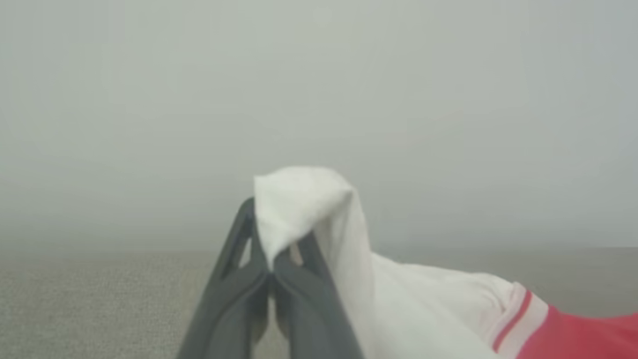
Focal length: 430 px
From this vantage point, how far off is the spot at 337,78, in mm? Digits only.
490

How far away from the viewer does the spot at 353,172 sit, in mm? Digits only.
551

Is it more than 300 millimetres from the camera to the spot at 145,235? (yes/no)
yes

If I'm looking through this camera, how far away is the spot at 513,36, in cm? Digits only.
51

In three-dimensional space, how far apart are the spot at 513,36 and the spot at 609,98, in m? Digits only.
0.18

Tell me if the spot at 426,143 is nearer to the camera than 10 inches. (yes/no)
no

